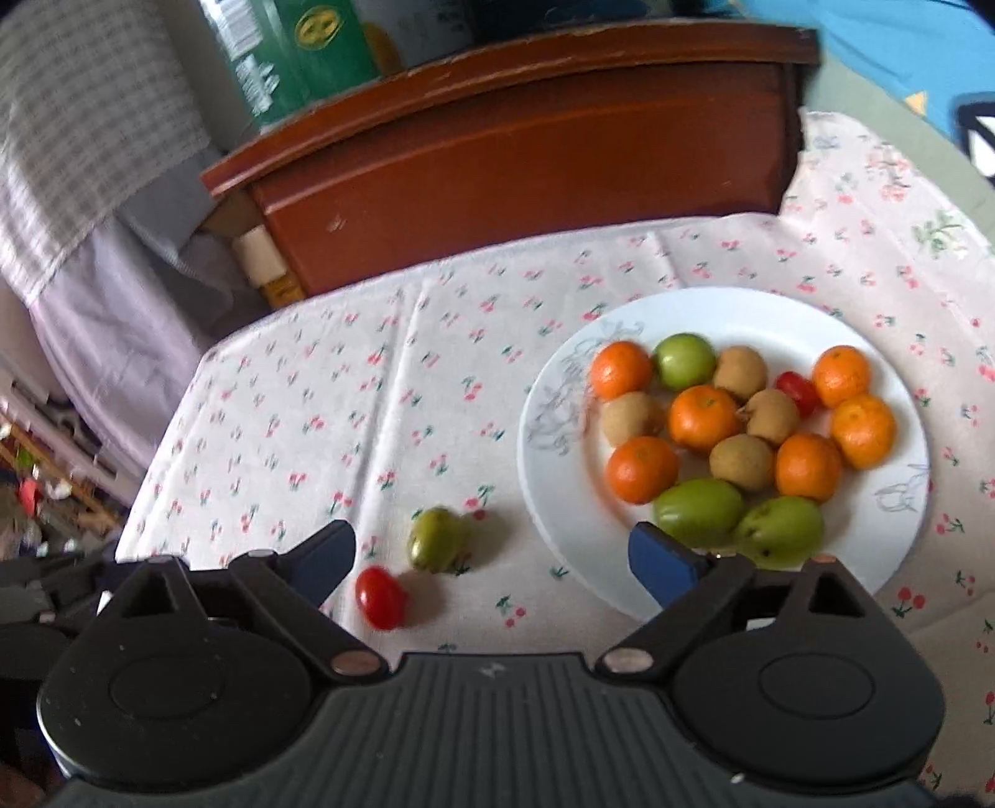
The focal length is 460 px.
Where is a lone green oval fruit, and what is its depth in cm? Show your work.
Pixel: (436, 539)
Opposite edges: (429, 571), (445, 507)
Apparent size = √((445 − 429)² + (571 − 507)²) = 66 px
True size ≈ 2.9 cm
Depth = focal length × true size ÷ apparent size = 460 × 2.9 ÷ 66 = 20.2 cm
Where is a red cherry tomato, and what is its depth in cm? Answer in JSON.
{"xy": [381, 598], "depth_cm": 18.4}
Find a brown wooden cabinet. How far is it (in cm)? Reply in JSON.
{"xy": [517, 168], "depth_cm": 30.4}
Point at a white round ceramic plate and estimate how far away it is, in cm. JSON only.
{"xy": [734, 317], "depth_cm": 23.7}
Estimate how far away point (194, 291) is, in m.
0.482
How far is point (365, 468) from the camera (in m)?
0.254
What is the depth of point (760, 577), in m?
0.077
